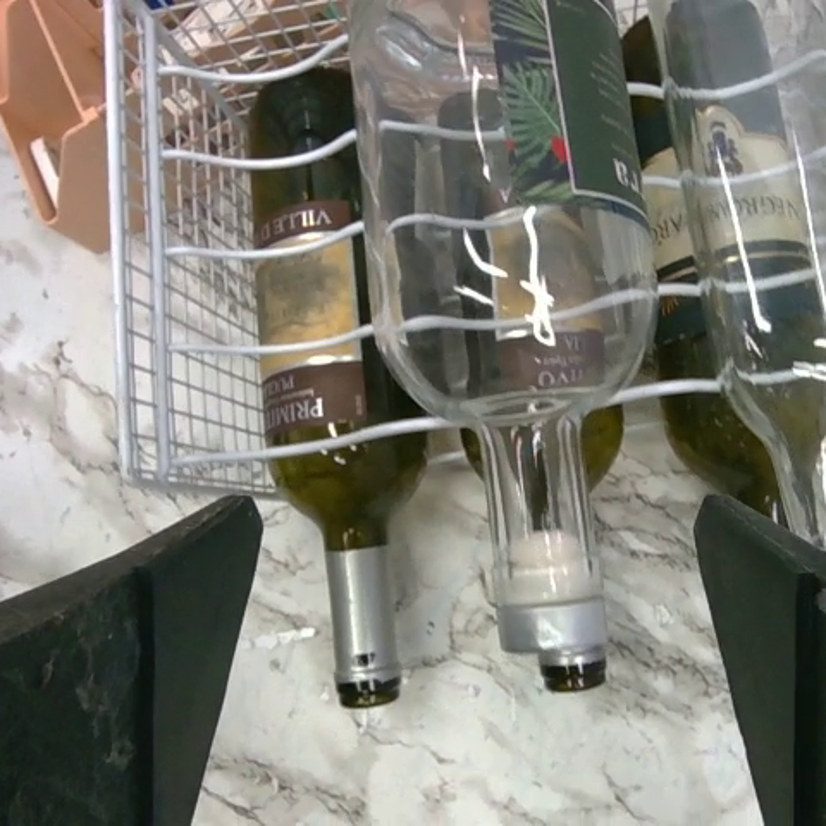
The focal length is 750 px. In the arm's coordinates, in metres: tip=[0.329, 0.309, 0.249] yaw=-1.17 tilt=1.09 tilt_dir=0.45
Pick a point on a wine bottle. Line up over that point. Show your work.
Wine bottle: pixel (506, 207)
Going straight down, the gripper lands at: (518, 535)
Gap right in the image ≈ 0.002 m
Gap up in the image ≈ 0.086 m
Image right, in the arm's axes = (cos(yaw), sin(yaw)) = (cos(-1.17), sin(-1.17)) = (0.390, -0.921)
Image up, in the arm's axes = (-sin(yaw), cos(yaw)) = (0.921, 0.390)
Move = gap right * image right + gap up * image up = 0.002 * (0.390, -0.921) + 0.086 * (0.921, 0.390) = (0.080, 0.032) m
Goal = tip + move = (0.329, 0.309) + (0.080, 0.032) = (0.409, 0.341) m
Distance to move = sqrt(0.080^2 + 0.032^2) = 0.086 m
Already lined up (within 0.02 m)? 0.086 >= 0.02, so no
